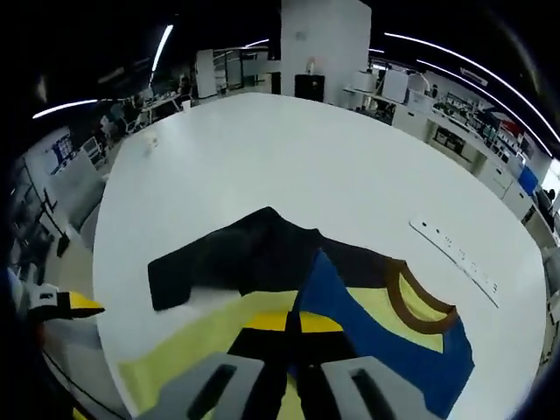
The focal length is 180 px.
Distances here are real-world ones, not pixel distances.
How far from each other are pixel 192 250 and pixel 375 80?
258.3 cm

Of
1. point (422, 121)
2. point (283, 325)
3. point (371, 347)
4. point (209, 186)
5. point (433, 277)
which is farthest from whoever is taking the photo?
point (422, 121)

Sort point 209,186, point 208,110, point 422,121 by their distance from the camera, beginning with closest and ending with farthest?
point 209,186
point 208,110
point 422,121

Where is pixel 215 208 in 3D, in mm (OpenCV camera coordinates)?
(-133, -32, 316)

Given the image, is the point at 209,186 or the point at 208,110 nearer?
the point at 209,186

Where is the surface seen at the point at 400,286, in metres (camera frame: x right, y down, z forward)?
(0.151, 0.082, 0.210)

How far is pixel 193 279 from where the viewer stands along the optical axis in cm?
22.4

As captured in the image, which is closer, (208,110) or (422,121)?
(208,110)

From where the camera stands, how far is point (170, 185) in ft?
1.216

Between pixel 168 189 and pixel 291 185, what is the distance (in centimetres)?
28.9

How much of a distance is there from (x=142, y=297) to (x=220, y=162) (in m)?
0.359

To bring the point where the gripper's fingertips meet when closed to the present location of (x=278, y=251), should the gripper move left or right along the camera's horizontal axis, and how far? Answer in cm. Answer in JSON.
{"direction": "left", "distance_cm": 2.6}

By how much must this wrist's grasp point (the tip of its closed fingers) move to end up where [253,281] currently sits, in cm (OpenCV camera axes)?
(-5.6, 1.3, 9.4)

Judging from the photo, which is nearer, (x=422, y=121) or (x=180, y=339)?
(x=180, y=339)

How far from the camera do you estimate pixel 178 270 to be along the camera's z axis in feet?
0.757

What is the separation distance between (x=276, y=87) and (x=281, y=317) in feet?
11.168

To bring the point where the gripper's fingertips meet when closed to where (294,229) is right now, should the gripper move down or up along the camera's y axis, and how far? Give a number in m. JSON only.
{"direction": "up", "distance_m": 0.050}

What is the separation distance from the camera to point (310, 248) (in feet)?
0.847

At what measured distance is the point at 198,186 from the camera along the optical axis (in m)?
0.363

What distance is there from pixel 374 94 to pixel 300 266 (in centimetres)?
238.5

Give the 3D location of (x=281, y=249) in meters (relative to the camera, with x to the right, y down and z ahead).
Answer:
(-0.011, 0.032, 0.253)

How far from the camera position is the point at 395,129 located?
0.679m

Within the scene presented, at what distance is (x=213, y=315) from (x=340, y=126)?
0.714 meters

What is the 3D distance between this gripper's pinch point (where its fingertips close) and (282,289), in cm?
9.1

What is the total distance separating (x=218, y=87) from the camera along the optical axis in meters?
4.334

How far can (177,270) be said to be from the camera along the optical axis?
0.757 feet

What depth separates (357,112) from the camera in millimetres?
2015
